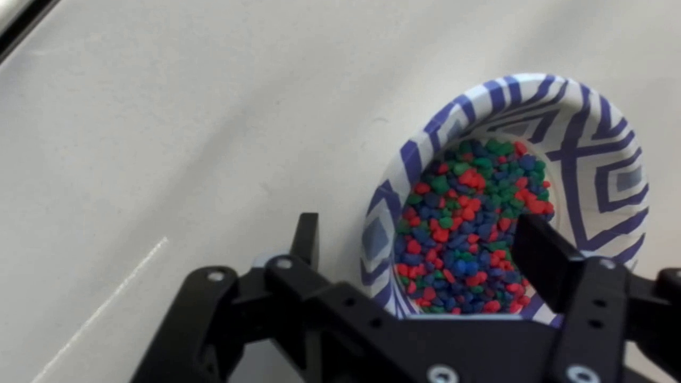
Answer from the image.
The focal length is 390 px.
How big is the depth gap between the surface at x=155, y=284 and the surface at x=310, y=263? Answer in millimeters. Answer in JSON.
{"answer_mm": 41}
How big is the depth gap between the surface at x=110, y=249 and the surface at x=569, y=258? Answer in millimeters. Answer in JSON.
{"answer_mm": 34}
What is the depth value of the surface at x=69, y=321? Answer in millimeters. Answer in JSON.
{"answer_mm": 162}
